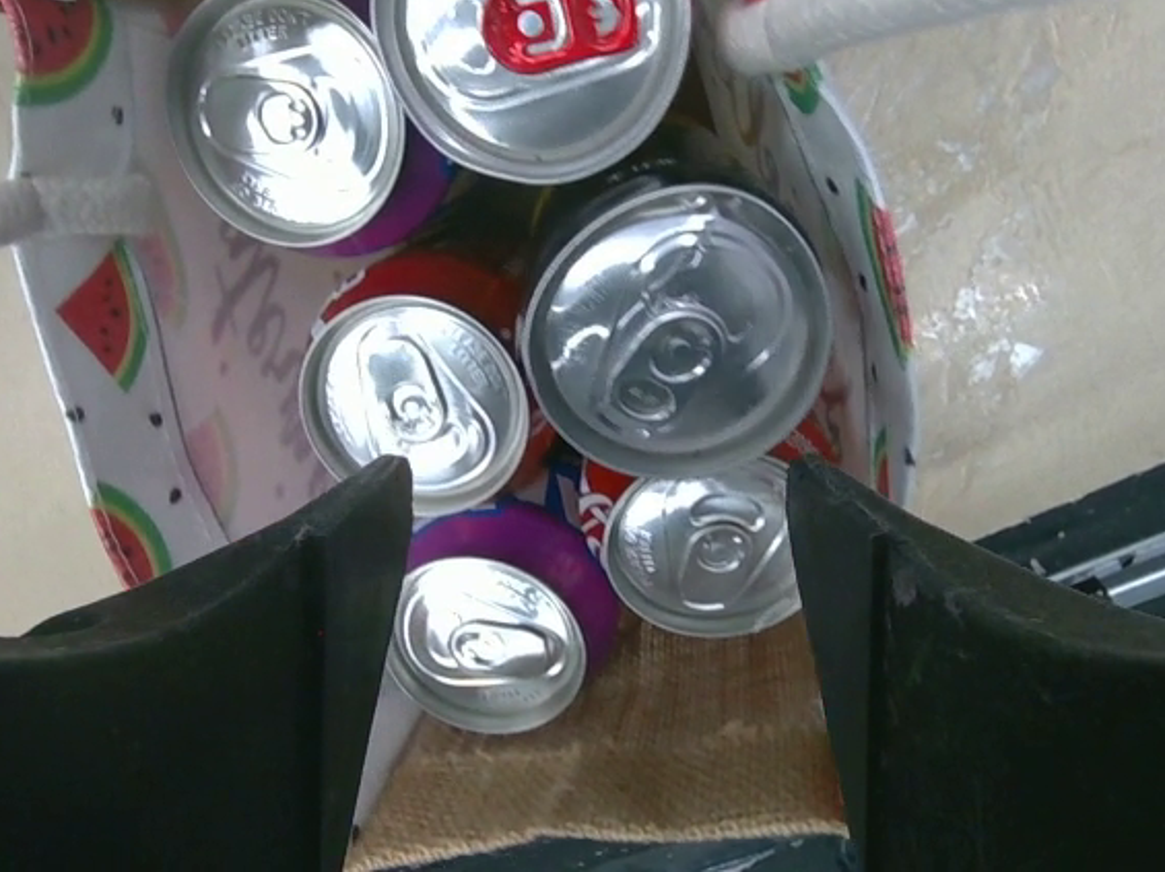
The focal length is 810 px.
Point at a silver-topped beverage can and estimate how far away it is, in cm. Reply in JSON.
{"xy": [535, 1], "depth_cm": 13.3}
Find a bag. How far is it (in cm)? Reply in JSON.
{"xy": [172, 320], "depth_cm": 18.4}
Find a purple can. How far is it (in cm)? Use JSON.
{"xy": [516, 532], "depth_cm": 20.3}
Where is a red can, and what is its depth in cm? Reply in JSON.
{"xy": [438, 275], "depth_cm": 18.2}
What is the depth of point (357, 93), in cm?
16.4
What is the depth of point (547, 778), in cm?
19.3
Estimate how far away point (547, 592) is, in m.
0.198
